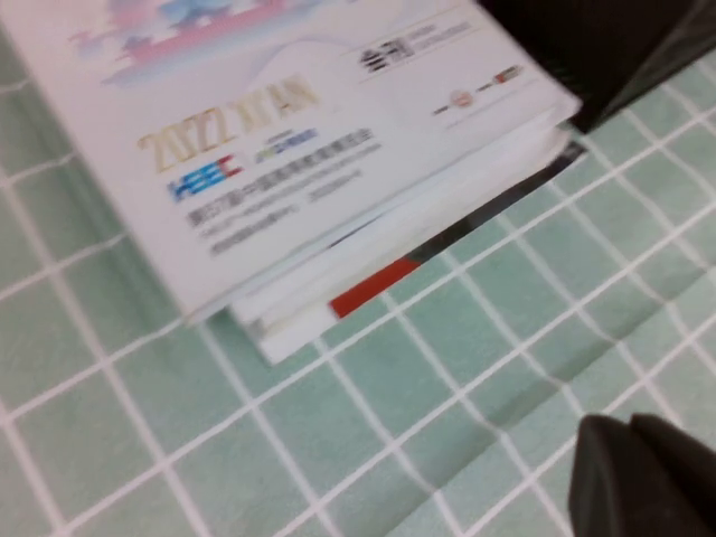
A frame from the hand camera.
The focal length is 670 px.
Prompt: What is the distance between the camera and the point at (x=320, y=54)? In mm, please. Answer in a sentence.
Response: The image puts the point at (x=320, y=54) at a depth of 330mm.

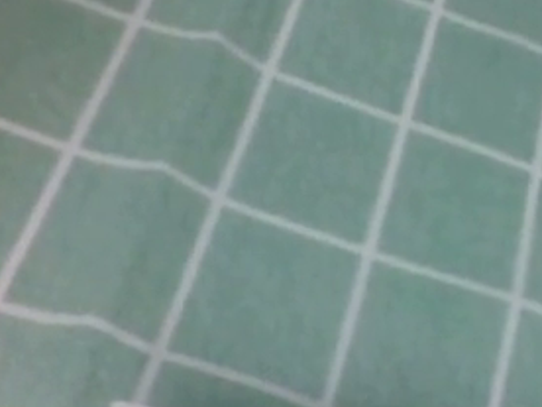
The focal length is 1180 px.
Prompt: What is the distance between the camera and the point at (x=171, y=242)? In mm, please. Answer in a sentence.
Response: The image puts the point at (x=171, y=242) at a depth of 302mm.

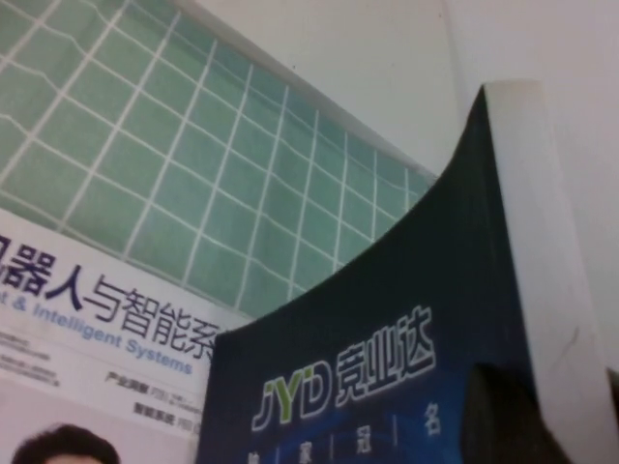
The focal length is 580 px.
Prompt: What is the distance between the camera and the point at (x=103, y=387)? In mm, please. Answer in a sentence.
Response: The image puts the point at (x=103, y=387) at a depth of 313mm.

